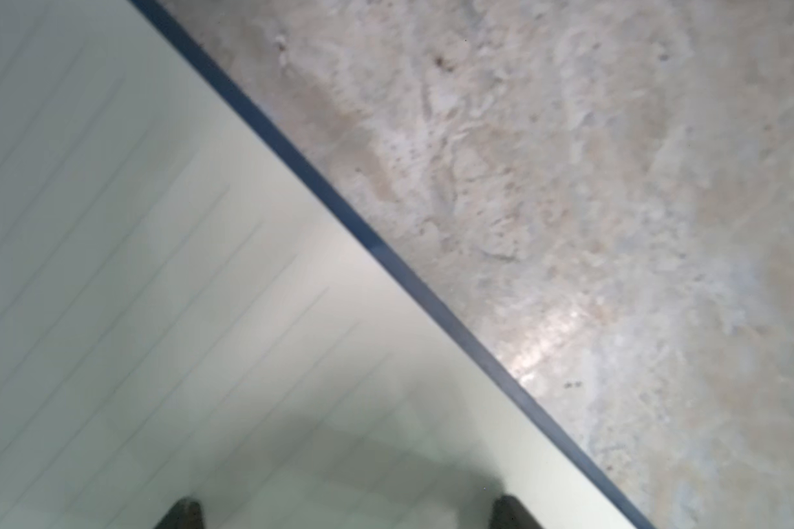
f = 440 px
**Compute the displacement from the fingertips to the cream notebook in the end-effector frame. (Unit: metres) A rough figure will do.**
0.06 left, 0.04 up, 0.02 forward

